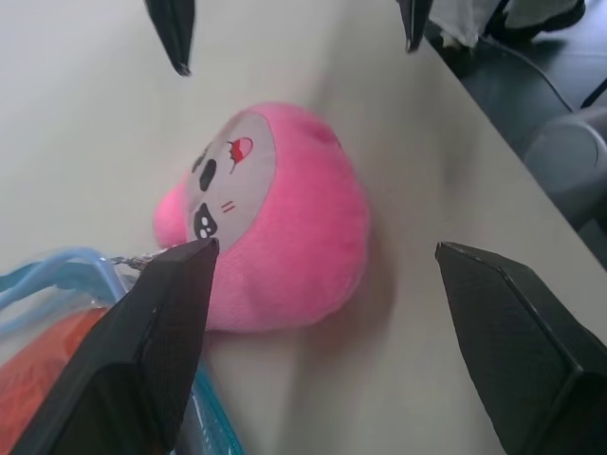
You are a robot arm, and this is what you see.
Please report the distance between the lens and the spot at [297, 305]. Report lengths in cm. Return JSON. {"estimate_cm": 12.0}
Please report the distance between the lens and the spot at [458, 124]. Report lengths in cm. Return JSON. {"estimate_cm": 20.3}
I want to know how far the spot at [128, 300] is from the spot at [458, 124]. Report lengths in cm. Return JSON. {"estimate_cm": 19.2}
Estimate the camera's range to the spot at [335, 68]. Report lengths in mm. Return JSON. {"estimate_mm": 248}
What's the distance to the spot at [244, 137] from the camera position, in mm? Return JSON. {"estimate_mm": 153}
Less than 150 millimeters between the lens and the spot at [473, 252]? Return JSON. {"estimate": true}
